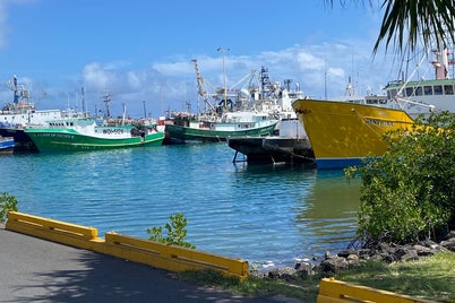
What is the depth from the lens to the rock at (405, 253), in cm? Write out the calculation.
Edges: (394, 255), (417, 251)
True span across the view ≈ 32.8 cm
Span in the image = √((417 - 394)² + (255 - 251)²) = 23 px
Focal length ≈ 690 px
Depth = focal length · true span / span in the image = 690 · 32.8 / 23 = 984.0 cm
